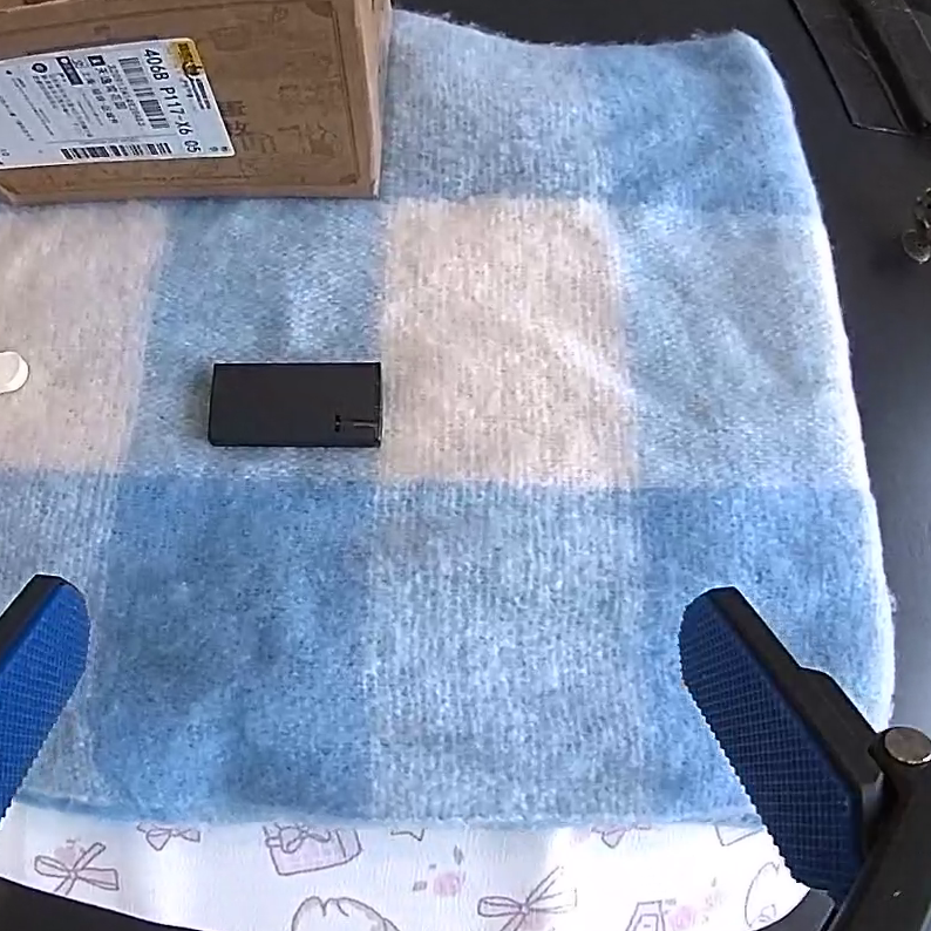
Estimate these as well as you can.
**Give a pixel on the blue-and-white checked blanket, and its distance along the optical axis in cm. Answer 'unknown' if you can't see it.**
[332, 578], 25.7 centimeters

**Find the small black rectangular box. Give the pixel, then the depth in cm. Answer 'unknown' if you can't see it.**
[297, 402], 27.5 centimeters

